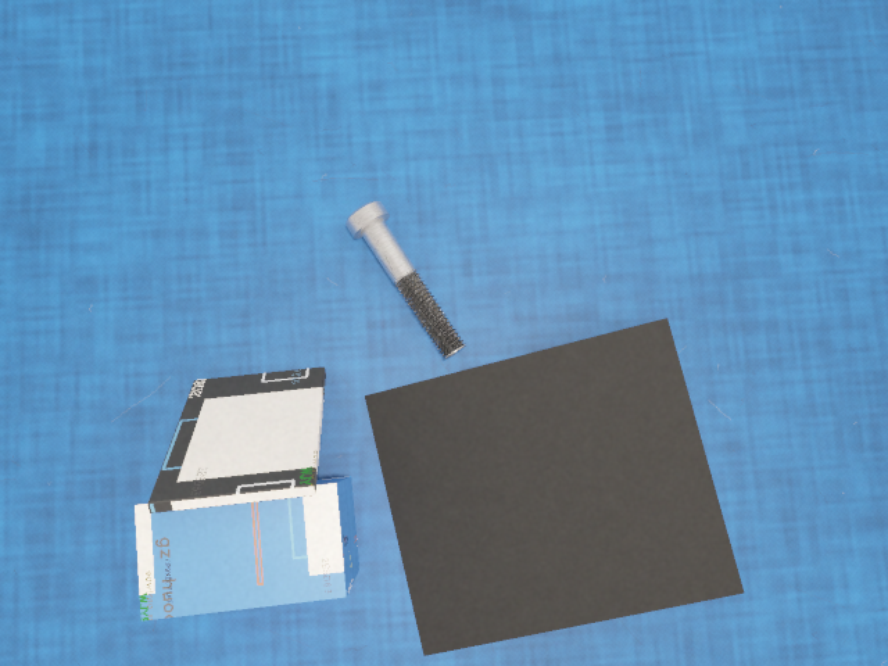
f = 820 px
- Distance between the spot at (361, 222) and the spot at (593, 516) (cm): 15.6cm
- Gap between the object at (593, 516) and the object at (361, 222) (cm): 0.6cm
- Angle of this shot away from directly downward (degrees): 8 deg
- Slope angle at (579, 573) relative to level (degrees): 14 deg
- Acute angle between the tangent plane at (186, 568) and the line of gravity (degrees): 90 deg
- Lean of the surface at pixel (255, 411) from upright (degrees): 34 deg
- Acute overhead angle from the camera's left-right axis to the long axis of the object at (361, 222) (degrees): 57 deg
